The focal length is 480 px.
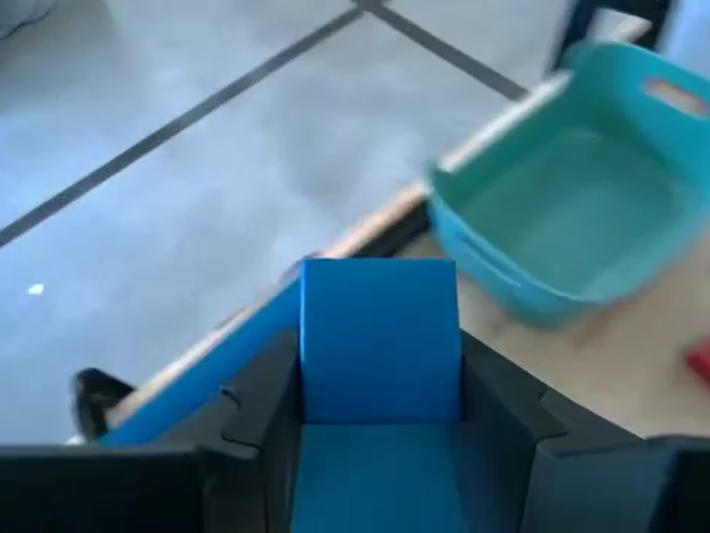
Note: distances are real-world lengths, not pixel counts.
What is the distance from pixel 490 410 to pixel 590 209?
0.353 m

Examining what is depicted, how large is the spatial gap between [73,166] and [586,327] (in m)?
1.769

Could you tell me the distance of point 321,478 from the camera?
10.2 centimetres

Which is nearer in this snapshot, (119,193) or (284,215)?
(284,215)

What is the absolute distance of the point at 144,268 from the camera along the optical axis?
1383mm

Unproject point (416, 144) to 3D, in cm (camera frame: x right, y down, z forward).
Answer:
(19.2, -38.6, 153.5)

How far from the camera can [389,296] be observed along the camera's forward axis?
0.296 feet

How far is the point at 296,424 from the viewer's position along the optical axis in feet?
0.288

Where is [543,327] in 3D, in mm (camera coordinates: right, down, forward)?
(130, 43, 338)

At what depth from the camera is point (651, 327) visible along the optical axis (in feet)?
1.105

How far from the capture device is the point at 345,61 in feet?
5.794

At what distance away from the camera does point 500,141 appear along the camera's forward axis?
0.374 metres

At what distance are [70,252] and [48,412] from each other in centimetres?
49.5

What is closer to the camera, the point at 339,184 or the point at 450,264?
the point at 450,264

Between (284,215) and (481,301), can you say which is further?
(284,215)

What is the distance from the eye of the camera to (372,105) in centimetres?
163.7

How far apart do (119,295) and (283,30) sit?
1.221 meters

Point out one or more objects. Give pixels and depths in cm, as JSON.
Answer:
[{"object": "blue block", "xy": [377, 339], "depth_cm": 8.9}]
